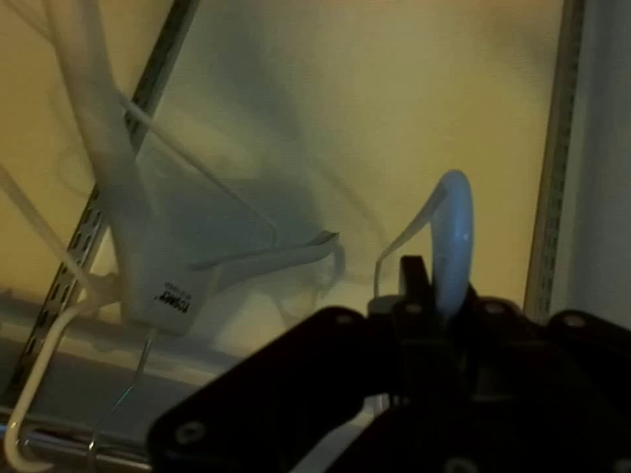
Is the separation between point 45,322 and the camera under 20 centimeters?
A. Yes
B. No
B.
